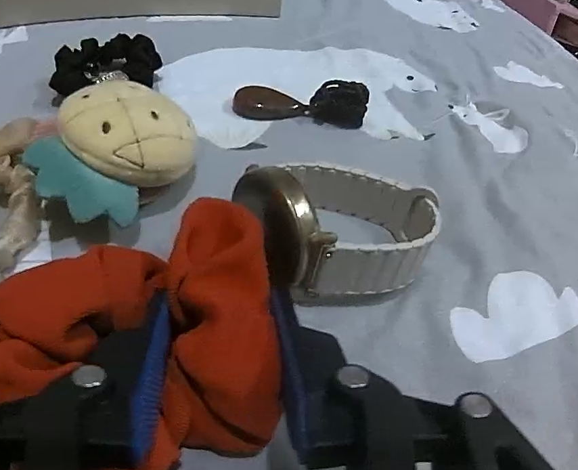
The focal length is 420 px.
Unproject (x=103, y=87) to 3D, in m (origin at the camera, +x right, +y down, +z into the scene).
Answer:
(-0.075, -0.060, 0.151)

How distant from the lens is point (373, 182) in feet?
0.544

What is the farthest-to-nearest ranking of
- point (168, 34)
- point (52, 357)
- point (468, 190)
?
point (168, 34) → point (468, 190) → point (52, 357)

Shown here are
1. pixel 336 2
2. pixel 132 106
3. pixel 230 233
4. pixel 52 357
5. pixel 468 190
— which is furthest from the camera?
pixel 336 2

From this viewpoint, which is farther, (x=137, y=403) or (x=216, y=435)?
(x=216, y=435)

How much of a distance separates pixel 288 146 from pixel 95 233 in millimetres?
101

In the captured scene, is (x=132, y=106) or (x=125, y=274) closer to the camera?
(x=125, y=274)

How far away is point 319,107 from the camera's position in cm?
21.6

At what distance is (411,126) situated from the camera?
8.85 inches

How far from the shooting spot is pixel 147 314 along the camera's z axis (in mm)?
99

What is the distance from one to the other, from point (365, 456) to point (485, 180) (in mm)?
178

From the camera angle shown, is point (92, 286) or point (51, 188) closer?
point (92, 286)

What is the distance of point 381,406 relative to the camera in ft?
0.242

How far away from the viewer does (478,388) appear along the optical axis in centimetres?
12.7

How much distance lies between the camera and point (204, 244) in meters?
0.116

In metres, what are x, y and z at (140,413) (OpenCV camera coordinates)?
(-0.026, 0.034, 0.069)

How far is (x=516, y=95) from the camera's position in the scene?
0.275 m

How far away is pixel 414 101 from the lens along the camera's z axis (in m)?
0.243

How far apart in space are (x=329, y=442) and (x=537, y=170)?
0.215 metres

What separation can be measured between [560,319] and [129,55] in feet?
0.867

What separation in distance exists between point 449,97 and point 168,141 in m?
0.194

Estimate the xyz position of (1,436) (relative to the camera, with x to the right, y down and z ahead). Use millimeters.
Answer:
(-50, 40, 57)
